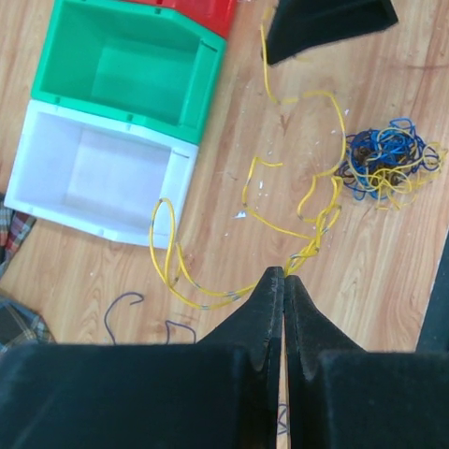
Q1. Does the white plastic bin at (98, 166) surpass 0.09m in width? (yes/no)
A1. Yes

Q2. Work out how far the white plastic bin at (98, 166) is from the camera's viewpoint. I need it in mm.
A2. 502mm

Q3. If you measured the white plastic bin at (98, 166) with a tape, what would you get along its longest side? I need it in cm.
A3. 18.6cm

